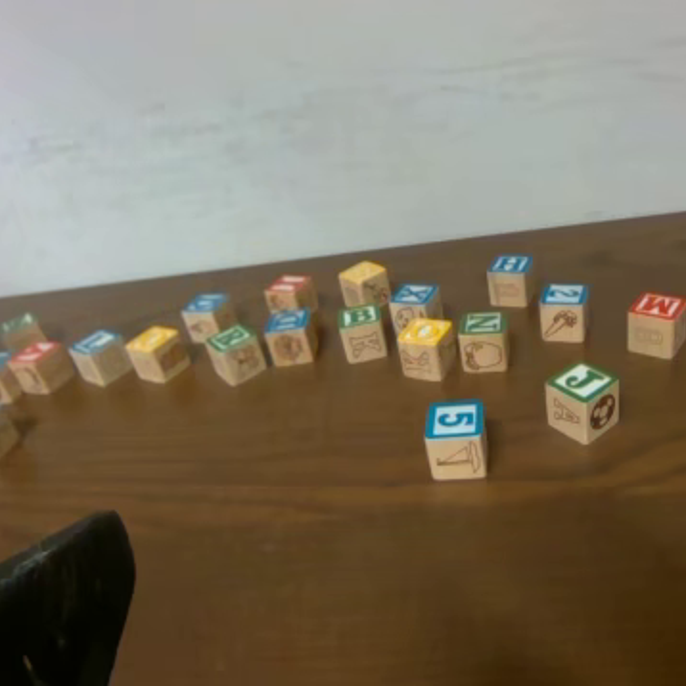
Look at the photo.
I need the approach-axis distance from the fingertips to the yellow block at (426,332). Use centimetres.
Close to 30.6 centimeters.
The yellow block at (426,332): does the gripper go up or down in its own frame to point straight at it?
You'd move down.
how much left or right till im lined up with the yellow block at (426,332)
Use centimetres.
Roughly 0.8 centimeters left.
